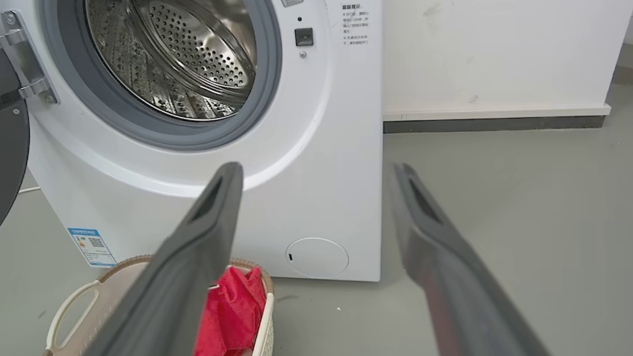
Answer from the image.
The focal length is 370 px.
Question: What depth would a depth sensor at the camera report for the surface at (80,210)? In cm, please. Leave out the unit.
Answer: 67.3

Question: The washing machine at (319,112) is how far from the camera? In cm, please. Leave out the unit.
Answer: 50.1

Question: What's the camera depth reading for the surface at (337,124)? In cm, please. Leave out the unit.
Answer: 50.1

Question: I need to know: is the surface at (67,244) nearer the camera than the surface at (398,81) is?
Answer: yes

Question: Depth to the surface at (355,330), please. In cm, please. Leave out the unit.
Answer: 66.0

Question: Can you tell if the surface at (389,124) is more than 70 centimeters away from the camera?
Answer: yes

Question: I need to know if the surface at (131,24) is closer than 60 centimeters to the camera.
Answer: no

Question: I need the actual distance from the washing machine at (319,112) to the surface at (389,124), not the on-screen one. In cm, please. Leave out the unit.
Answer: 67.9

